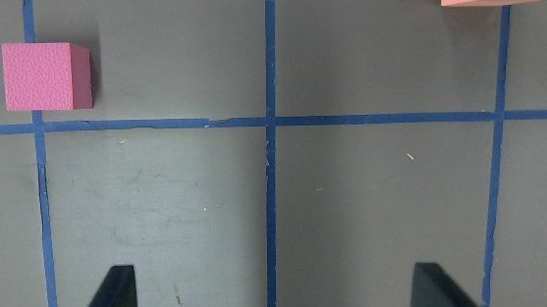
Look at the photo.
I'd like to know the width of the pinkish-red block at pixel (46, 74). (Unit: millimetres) 77
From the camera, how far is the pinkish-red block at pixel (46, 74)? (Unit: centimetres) 40.7
